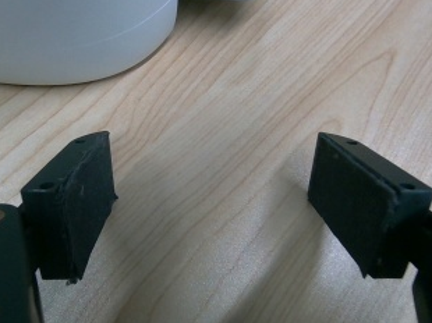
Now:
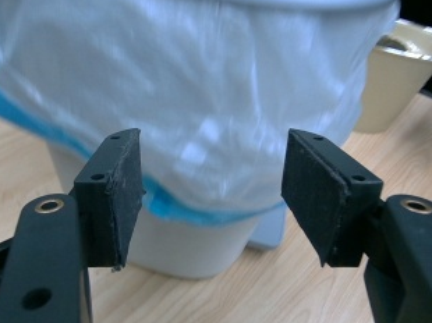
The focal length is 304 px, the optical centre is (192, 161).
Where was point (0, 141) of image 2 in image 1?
out of view
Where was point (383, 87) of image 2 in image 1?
out of view
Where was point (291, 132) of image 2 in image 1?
on the gripper
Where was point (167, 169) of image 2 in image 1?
out of view
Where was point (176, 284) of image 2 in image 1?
[32, 103]
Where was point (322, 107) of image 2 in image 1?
out of view
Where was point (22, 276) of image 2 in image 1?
on the gripper
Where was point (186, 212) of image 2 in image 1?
out of view
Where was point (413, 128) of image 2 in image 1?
out of view
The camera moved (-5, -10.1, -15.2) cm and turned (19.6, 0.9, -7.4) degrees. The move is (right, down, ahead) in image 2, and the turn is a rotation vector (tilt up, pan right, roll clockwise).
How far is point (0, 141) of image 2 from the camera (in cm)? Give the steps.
In image 1: out of view, so can't triangulate
Estimated depth ≈ 37.4 cm
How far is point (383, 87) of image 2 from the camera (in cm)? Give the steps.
In image 1: out of view, so can't triangulate
Estimated depth ≈ 41.5 cm
